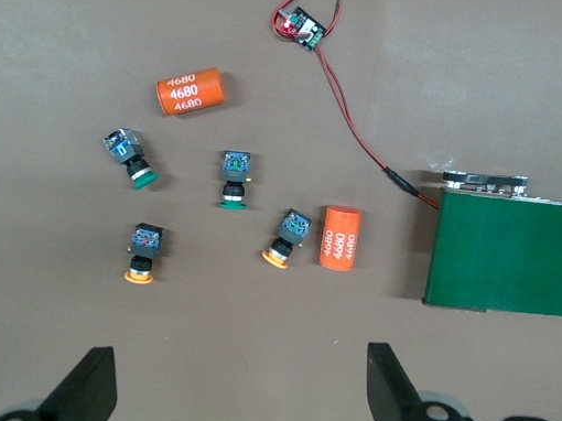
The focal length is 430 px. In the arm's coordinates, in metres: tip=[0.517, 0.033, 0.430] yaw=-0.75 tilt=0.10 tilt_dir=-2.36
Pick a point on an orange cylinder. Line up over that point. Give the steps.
Orange cylinder: at (195, 90)
Going straight down, the gripper lands at: (265, 178)
Error right in the image ≈ -0.083 m
Error up in the image ≈ 0.120 m
Image right, in the arm's axes = (cos(yaw), sin(yaw)) = (cos(-0.75), sin(-0.75)) = (0.732, -0.682)
Image up, in the arm's axes = (-sin(yaw), cos(yaw)) = (0.682, 0.732)
Move = error right × image right + error up × image up = -0.083 × (0.732, -0.682) + 0.120 × (0.682, 0.732) = (0.021, 0.144) m
Target = tip + move = (0.517, 0.033) + (0.021, 0.144) = (0.538, 0.177) m
Length of the move = √(0.021² + 0.144²) = 0.146 m
Lined up before the move (within 0.02 m)? 0.146 ≥ 0.02, so no
